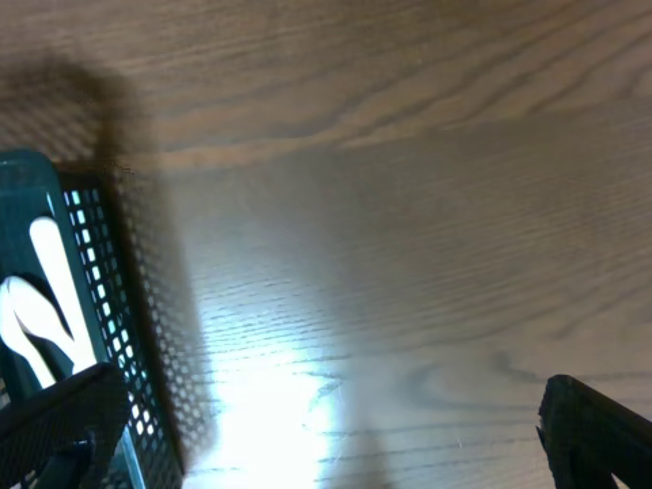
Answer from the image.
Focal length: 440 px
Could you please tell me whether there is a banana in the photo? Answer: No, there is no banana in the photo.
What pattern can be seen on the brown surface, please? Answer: Wood grain
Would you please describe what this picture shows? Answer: A dark green perforated basket holding white plastic utensils sits at the left of a shiny brown wooden surface, with black gripper fingers at the lower edges.
Tell me which of the green basket seen at (103, 272) and the spot at (572, 398) is more distant from the lens. Answer: The green basket seen at (103, 272)
